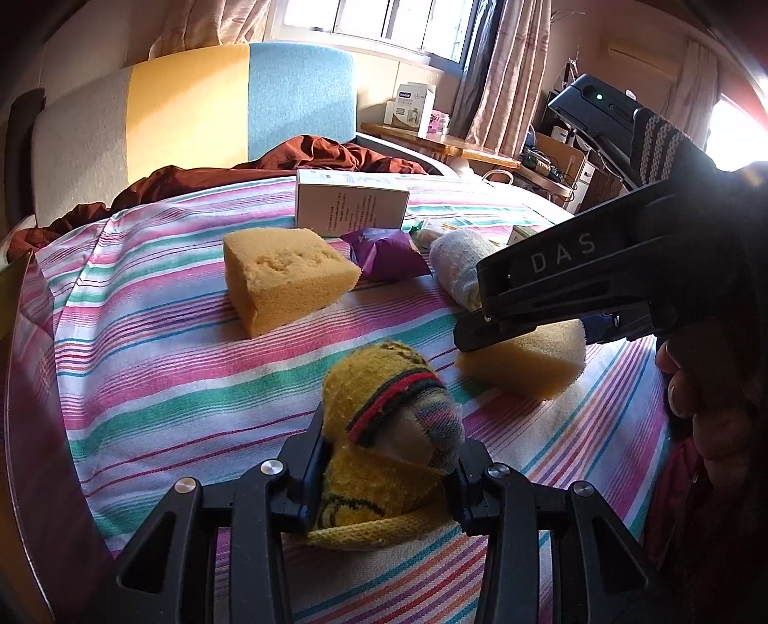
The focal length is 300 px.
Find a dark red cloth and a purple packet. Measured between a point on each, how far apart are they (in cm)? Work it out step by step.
Dark red cloth: pixel (300, 152), depth ≈ 48.1 cm
Purple packet: pixel (385, 254), depth ≈ 19.2 cm
Difference in the image plane ≈ 34.4 cm
Depth difference = 48.1 - 19.2 = 28.9 cm
Straight-line distance = √(difference in the image plane² + depth difference²) = √(34.4² + 28.9²) = 44.9 cm
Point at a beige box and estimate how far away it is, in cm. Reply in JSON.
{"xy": [334, 202], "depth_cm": 22.5}
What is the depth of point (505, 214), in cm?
40.7
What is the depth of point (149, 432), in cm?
9.4
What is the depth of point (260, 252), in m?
0.147
